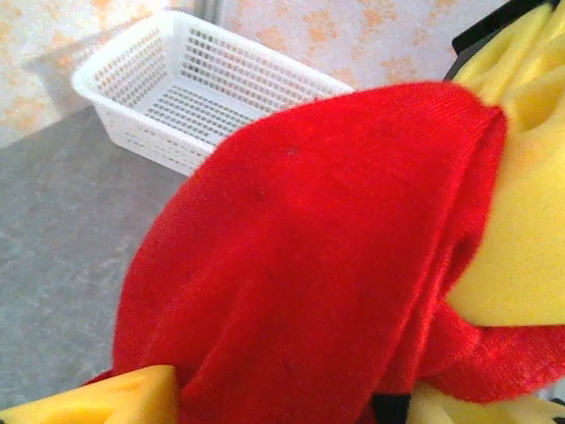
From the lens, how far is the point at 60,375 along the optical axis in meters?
0.369

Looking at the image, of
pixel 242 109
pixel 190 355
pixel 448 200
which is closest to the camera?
pixel 448 200

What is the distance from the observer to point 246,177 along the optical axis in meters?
0.071

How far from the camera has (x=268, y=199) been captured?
6.8cm

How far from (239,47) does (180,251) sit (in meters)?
0.614

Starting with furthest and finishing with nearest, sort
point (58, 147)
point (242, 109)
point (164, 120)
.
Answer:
point (242, 109) → point (164, 120) → point (58, 147)

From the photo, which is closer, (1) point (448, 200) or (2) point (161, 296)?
(1) point (448, 200)

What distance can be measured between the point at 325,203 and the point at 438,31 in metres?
0.580

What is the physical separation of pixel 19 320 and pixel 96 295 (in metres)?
0.075

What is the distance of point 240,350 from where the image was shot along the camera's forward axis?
2.83 inches

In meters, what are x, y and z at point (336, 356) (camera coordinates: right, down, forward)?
(0.009, 0.023, 0.064)

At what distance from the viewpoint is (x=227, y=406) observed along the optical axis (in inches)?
3.06

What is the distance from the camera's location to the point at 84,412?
66 millimetres

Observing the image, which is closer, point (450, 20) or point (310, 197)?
point (310, 197)

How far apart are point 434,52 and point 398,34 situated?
5.8cm

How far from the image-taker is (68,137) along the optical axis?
0.552 m

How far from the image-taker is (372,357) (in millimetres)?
61

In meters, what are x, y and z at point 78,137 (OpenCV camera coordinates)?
(-0.288, -0.106, 0.556)

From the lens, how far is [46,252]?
44.0cm

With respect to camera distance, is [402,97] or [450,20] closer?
[402,97]

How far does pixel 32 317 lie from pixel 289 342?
423 mm

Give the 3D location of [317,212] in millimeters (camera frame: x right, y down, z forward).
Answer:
(5, 0, 62)

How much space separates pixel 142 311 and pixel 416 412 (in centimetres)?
6.5
